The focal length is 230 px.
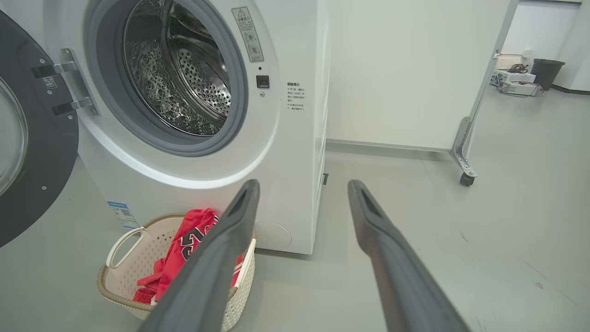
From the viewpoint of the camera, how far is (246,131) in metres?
0.44

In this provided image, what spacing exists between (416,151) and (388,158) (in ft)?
0.56

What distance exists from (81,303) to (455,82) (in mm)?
1301

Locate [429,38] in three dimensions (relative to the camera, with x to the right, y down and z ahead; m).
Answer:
(0.466, -0.433, 0.756)

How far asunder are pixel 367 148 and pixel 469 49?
556 mm

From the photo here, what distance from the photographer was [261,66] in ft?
1.21

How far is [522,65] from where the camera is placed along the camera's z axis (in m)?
2.24

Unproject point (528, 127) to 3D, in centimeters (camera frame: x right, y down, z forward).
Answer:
(148.3, -23.7, 136.6)

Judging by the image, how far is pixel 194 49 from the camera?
707 millimetres

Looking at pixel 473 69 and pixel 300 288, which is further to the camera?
pixel 473 69

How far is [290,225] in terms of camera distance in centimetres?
53.5

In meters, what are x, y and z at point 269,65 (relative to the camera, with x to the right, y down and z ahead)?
(-0.038, -0.161, 0.363)

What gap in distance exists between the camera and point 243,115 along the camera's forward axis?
1.383 feet

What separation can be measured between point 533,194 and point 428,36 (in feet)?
2.36

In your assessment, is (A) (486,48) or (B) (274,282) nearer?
(B) (274,282)

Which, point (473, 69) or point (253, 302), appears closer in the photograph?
point (253, 302)

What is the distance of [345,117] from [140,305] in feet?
2.97

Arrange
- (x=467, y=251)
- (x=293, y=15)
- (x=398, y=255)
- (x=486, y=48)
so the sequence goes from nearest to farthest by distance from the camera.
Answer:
(x=398, y=255)
(x=293, y=15)
(x=467, y=251)
(x=486, y=48)

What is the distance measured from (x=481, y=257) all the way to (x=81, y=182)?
4.765 ft

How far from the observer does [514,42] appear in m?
2.29

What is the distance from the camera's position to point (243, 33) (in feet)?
1.13

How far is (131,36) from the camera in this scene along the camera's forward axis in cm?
49.1

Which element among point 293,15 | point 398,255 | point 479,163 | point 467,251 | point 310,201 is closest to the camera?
point 398,255
